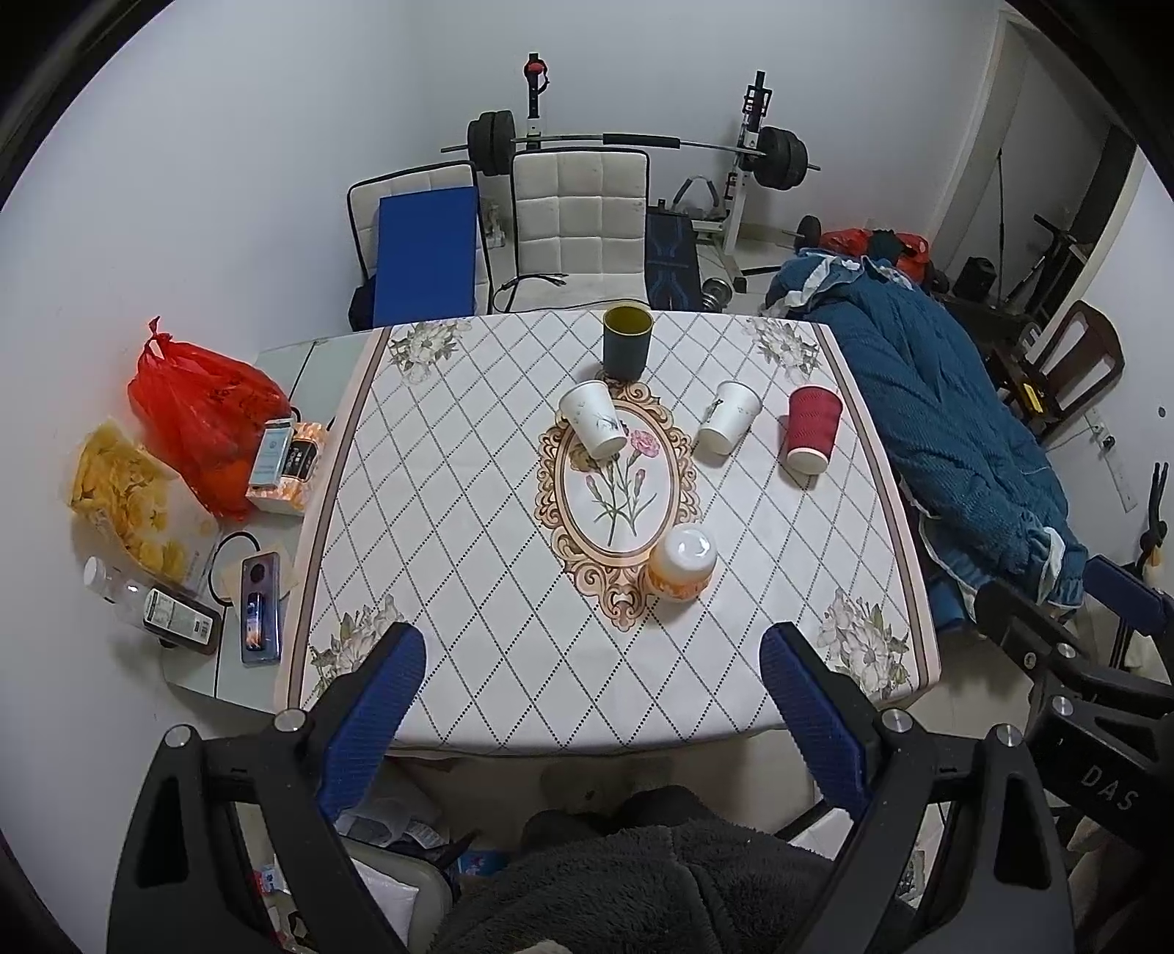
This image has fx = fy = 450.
If you cut out the red cup at pixel column 817, row 409 and the dark green cup at pixel column 625, row 323 and pasted them in a row reversing their left-to-right order, which would be leftmost, the red cup at pixel column 817, row 409 or the dark green cup at pixel column 625, row 323?
A. the dark green cup B. the red cup
B.
Would a gripper nudging the red cup at pixel column 817, row 409 straight to the image's closest side edge push it left or right?
A. right B. left
A.
